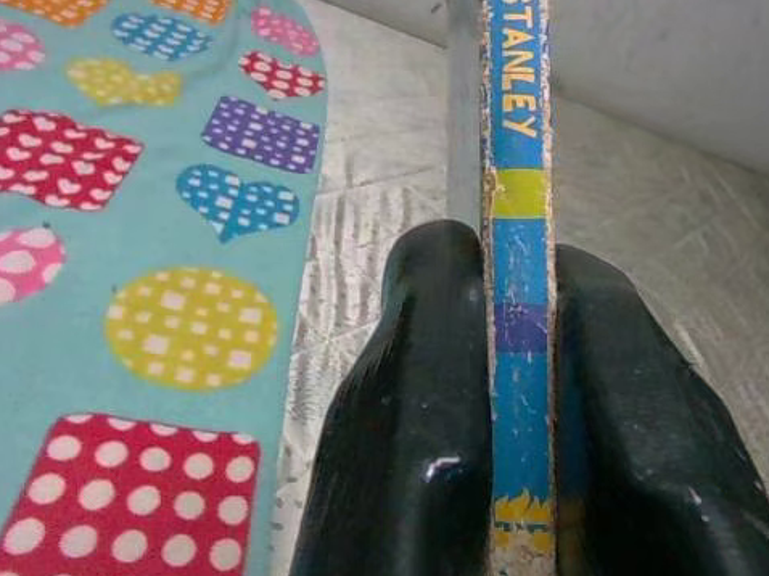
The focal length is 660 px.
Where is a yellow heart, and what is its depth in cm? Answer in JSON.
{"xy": [108, 81], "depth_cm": 74.7}
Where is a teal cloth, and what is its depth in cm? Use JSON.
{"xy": [26, 362], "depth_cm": 44.5}
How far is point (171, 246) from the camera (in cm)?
58.4
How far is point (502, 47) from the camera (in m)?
0.08
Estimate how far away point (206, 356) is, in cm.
50.7
